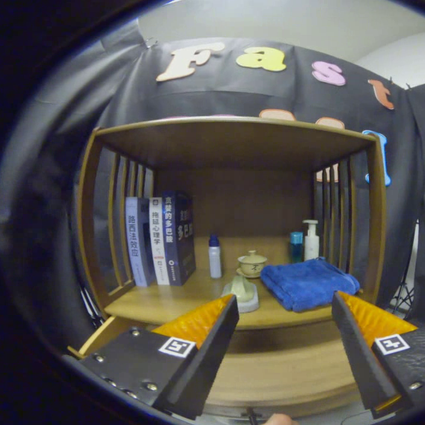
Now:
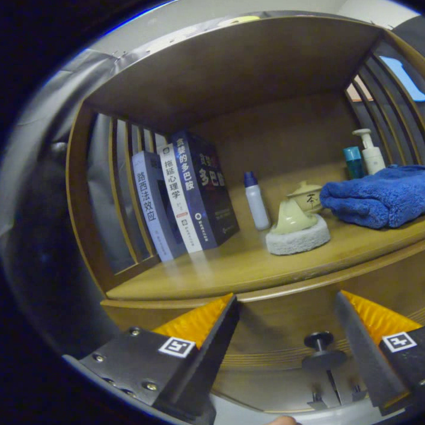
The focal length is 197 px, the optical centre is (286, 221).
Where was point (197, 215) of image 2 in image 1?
[171, 262]
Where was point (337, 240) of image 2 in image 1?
[261, 310]
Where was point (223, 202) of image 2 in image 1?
[189, 249]
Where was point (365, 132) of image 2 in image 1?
[312, 223]
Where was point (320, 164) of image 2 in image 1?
[271, 235]
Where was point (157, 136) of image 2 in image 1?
[147, 170]
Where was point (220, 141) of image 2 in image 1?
[198, 193]
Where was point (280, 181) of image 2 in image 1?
[237, 241]
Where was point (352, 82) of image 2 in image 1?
[323, 170]
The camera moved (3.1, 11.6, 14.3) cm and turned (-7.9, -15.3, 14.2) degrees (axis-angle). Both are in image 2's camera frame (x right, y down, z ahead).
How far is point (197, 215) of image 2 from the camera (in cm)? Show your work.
Match in image 1: (171, 262)
Lens distortion: too large to triangulate
Estimated depth ~ 34.0 cm
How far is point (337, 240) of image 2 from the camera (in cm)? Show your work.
Match in image 1: (261, 310)
Lens distortion: too large to triangulate
Estimated depth ~ 21.3 cm
